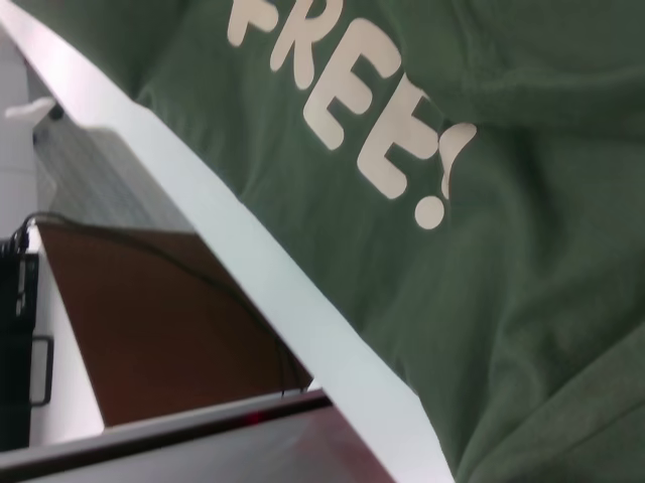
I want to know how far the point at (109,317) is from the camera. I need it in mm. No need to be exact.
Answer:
529 millimeters
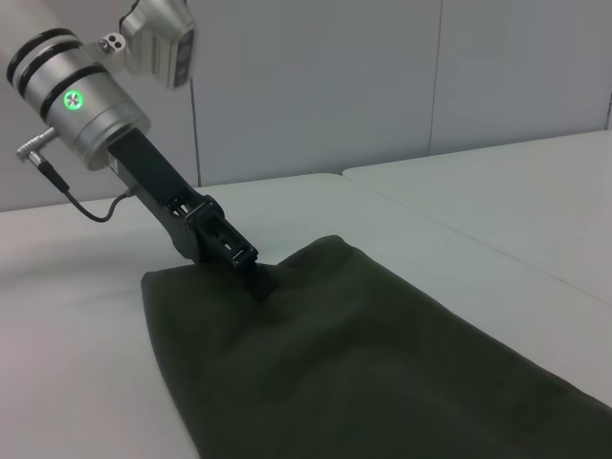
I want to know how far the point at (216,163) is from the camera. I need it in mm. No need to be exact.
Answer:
801 millimeters
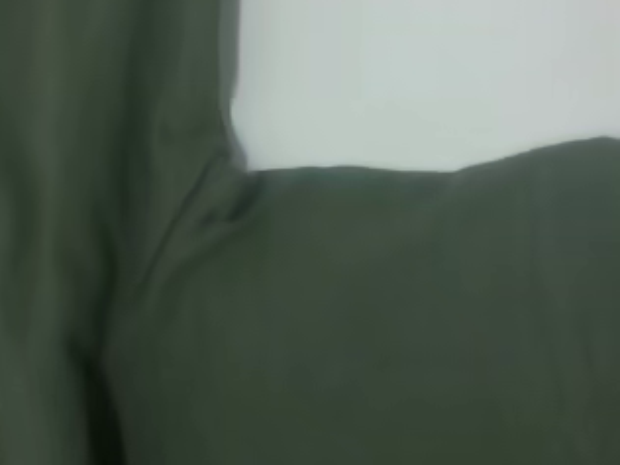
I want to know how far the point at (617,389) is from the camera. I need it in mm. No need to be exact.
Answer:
236 millimeters
